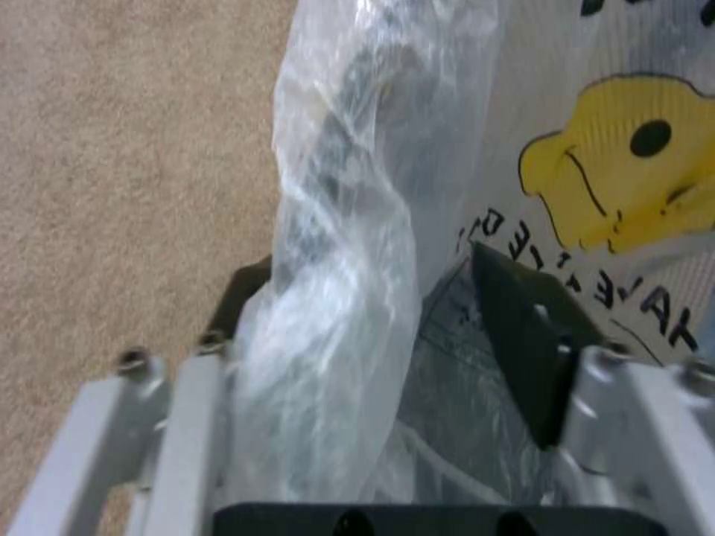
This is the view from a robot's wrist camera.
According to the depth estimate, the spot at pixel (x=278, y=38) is 388 millimeters from the camera.
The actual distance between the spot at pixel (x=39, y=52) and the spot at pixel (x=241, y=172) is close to 238 millimeters.
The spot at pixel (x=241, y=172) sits 349 millimeters from the camera.
